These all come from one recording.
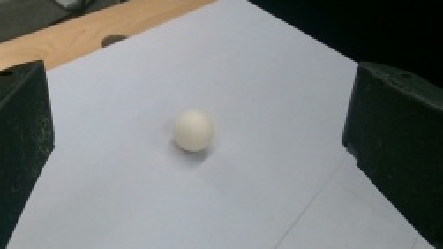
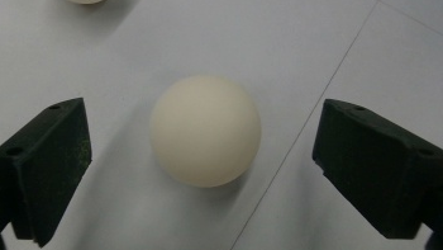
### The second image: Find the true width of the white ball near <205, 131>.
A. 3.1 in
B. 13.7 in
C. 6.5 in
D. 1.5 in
D.

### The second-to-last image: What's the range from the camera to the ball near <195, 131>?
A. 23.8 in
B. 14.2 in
B.

